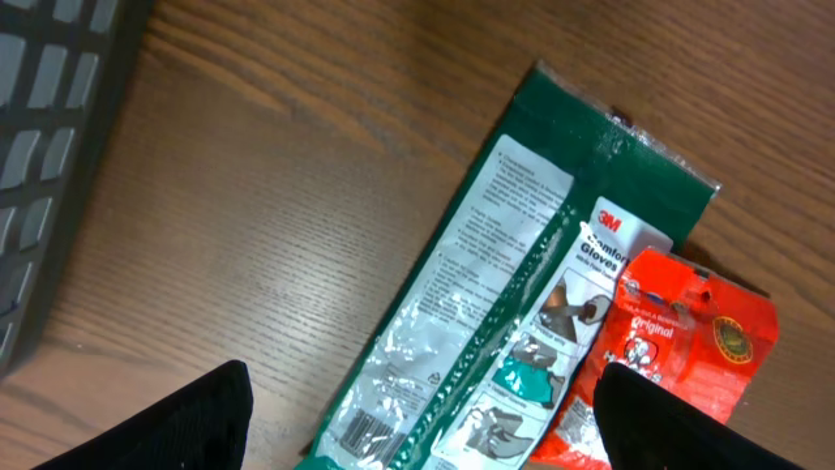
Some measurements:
Input: Based on the image, should the gripper go left or right to retreat from the packet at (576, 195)?
(A) left
(B) right
Output: (A)
Input: if the gripper stays where it is, does the barcode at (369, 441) have to go left to line up with it?
(A) Yes
(B) No
Output: (B)
Input: Advancing 260 millimeters: do the gripper fingertips stop short of the packet?
(A) Yes
(B) No
Output: (B)
Input: Which way, up or down in the image, would the packet have to slide to end up at the barcode?
(A) down
(B) up
Output: (A)
